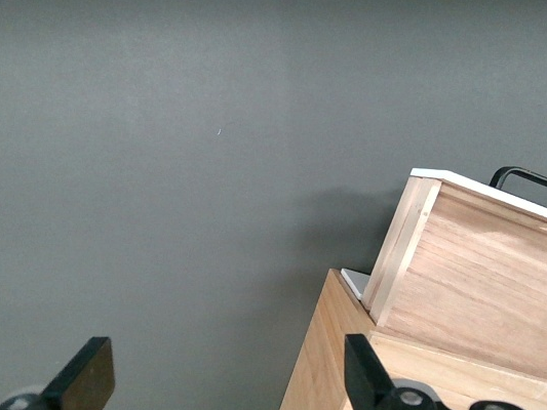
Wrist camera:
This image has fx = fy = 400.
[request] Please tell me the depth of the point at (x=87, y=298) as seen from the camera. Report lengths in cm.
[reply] 57.7 centimetres
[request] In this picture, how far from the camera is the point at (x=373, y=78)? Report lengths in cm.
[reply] 54.8 centimetres
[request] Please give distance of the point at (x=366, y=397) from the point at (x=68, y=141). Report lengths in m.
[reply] 0.541 metres
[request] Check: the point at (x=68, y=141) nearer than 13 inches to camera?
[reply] No
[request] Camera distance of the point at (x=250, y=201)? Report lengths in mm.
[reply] 566 millimetres
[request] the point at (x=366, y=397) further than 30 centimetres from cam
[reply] No
